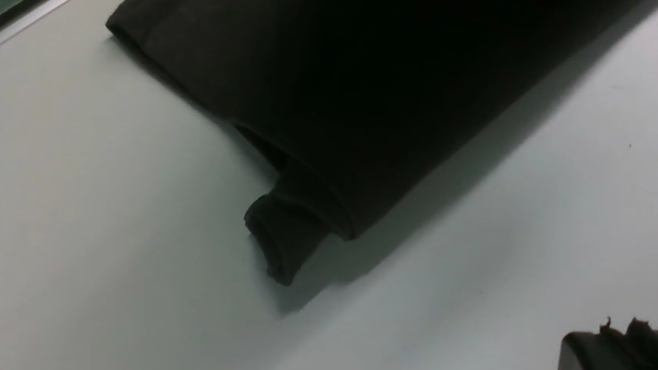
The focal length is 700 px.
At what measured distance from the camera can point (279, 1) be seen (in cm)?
43.7

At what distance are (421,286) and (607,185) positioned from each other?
0.111 m

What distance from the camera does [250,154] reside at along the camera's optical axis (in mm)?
391

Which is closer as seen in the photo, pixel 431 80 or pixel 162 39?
pixel 431 80

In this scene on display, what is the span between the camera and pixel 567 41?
381 mm

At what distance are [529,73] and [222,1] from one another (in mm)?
194

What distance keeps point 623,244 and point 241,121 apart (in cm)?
21.2

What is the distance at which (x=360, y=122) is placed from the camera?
34.9 centimetres

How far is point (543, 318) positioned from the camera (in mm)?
327

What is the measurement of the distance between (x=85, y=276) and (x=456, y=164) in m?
0.204

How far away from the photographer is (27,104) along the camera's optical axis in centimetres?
43.0

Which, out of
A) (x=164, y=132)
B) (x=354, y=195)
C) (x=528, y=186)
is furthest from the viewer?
(x=164, y=132)

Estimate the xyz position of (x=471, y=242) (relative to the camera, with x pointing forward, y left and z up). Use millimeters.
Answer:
(350, -72, -29)

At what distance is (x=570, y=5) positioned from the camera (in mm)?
383

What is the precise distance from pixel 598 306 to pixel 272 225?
159 mm

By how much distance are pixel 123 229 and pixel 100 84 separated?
0.102 metres

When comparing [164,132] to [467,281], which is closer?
[467,281]

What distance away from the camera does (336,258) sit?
355 millimetres

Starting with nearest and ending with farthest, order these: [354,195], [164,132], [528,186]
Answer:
[354,195]
[528,186]
[164,132]

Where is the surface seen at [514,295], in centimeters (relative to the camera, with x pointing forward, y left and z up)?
(33.5, -9.0, -5.4)

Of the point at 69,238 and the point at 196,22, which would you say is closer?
the point at 69,238

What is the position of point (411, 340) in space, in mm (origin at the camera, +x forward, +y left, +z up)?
(330, -39, -74)

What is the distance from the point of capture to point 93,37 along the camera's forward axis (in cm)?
45.0
